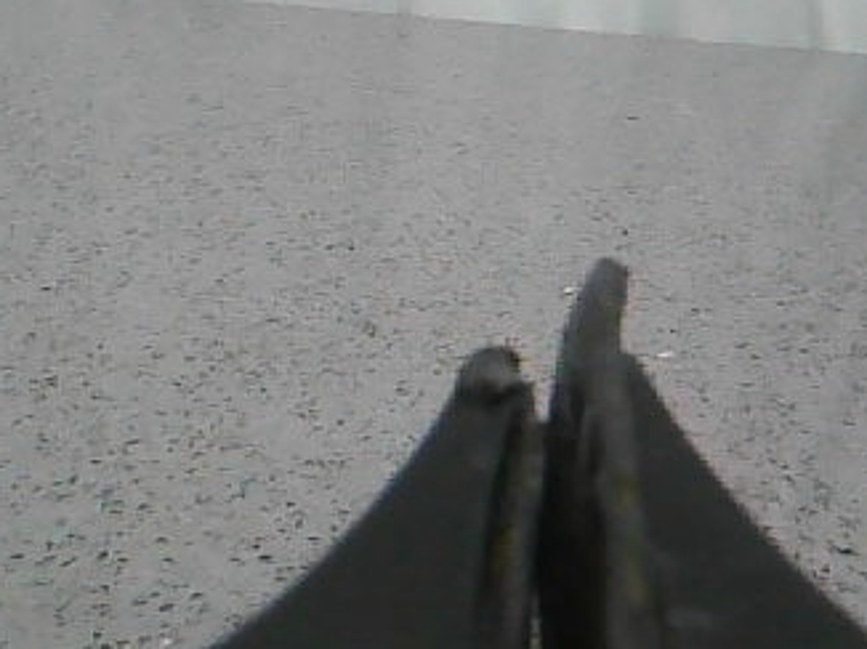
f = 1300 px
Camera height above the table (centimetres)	17.0
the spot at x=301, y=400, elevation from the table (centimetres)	0.0
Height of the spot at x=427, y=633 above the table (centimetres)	12.3
